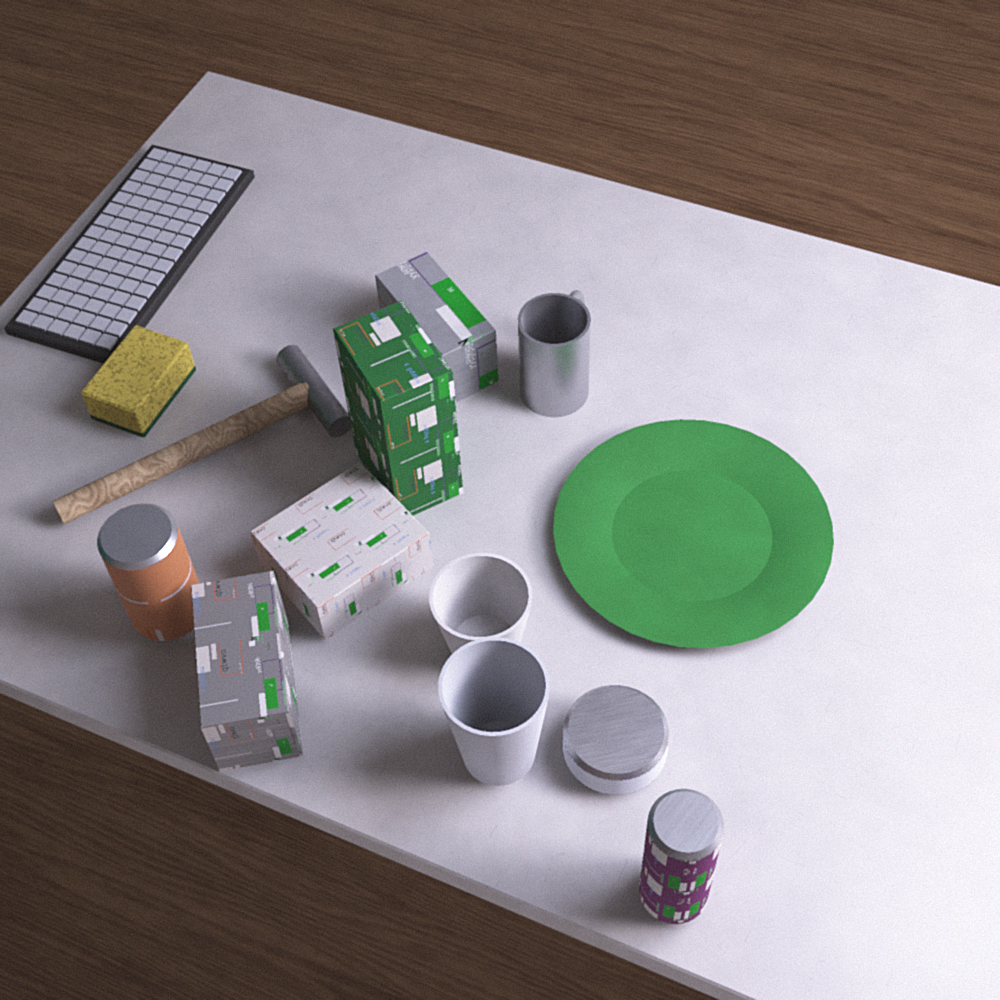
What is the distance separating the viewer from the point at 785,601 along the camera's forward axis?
123.1 centimetres

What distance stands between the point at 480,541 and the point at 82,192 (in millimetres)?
1873

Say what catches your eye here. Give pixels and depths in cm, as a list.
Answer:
- mug [554, 366]: 131.7 cm
- cup [480, 599]: 122.9 cm

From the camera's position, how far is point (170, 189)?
5.128ft

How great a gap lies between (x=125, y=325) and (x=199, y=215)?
169 mm

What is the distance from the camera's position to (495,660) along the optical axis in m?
1.119

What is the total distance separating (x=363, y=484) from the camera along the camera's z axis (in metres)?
1.269

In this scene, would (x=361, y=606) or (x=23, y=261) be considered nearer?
(x=361, y=606)

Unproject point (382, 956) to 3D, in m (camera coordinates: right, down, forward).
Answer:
(-0.159, 0.616, 1.922)

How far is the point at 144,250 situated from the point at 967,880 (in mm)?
1012

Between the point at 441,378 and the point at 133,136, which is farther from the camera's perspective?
the point at 133,136

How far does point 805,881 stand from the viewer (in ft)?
3.598

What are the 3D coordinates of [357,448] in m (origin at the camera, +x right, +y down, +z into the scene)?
(-0.134, -0.049, 1.343)

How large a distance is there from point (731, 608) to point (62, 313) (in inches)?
29.23

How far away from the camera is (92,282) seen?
1485 mm

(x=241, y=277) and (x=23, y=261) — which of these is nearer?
(x=241, y=277)

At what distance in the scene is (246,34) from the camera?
3.135 metres

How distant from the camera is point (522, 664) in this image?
3.647 feet
